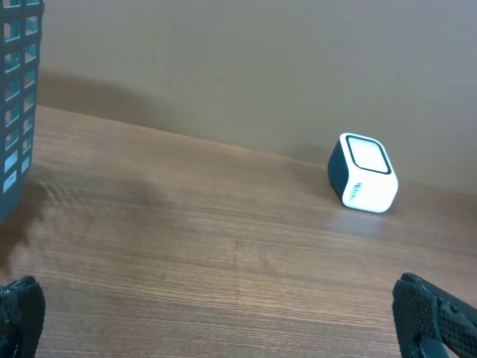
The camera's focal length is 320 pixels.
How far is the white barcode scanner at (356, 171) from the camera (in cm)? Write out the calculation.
Physical size ≈ 11.9 cm
Edge pixels: (328, 165), (398, 181)
Size in pixels = sqrt((398 - 328)^2 + (181 - 165)^2) = 72 px
Depth = focal length * physical size / size in pixels = 320 * 11.9 / 72 = 52.9 cm
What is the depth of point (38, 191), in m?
0.377
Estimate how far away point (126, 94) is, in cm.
57.9
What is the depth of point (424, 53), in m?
0.565
